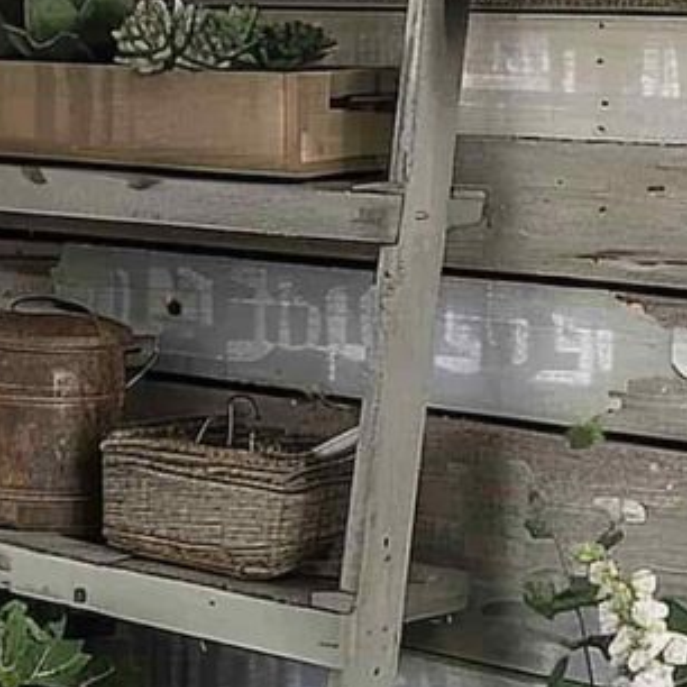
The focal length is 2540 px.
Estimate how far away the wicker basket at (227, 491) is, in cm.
245.9
